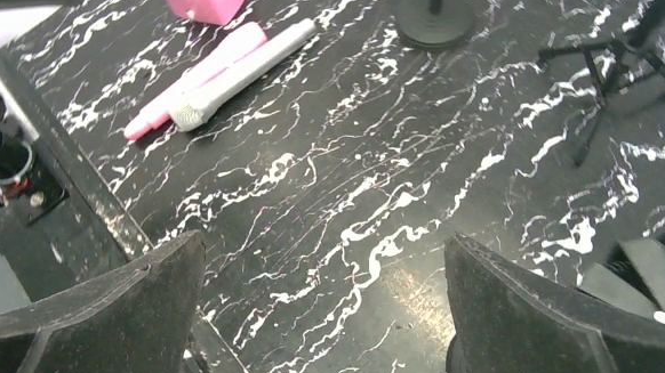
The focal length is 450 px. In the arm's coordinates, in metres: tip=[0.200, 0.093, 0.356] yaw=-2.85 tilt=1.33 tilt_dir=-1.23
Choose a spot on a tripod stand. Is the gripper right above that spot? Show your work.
Tripod stand: at (635, 47)
Going straight down, the gripper lands at: (383, 352)
Error right in the picture ≈ 0.267 m
Error up in the picture ≈ 0.268 m
Picture right, in the arm's axes = (cos(yaw), sin(yaw)) = (cos(-2.85), sin(-2.85)) = (-0.958, -0.287)
Picture up, in the arm's axes = (-sin(yaw), cos(yaw)) = (0.287, -0.958)
Move = error right × picture right + error up × picture up = 0.267 × (-0.958, -0.287) + 0.268 × (0.287, -0.958) = (-0.179, -0.333) m
Target = tip + move = (0.200, 0.093) + (-0.179, -0.333) = (0.021, -0.240) m
Length of the move = √((-0.179)² + (-0.333)²) = 0.378 m
Lined up (within 0.02 m)? 0.378 ≥ 0.02, so no
